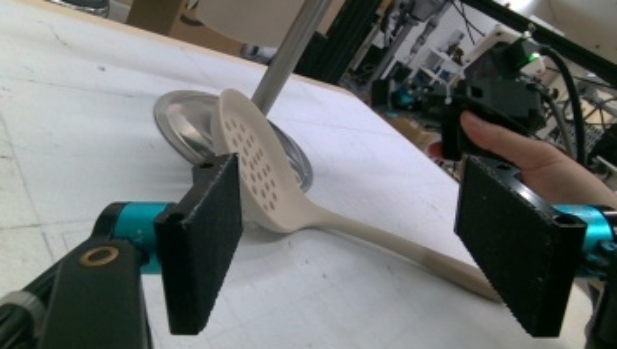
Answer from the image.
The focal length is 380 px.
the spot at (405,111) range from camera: 11.4 inches
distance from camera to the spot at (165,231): 2.6 inches
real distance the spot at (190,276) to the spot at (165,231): 0.4 inches
